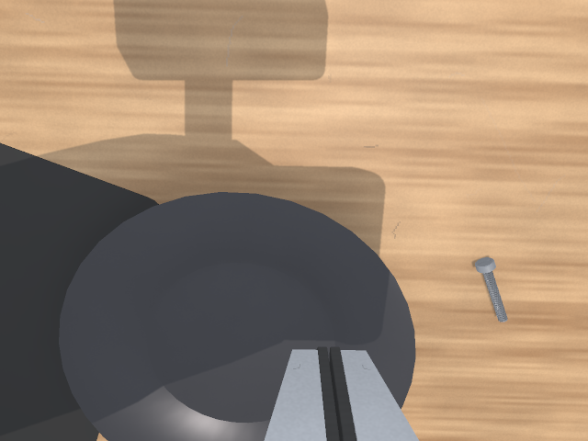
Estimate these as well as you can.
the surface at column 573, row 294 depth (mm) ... 185
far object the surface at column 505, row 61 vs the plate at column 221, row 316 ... plate at column 221, row 316
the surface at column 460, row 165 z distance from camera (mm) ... 167
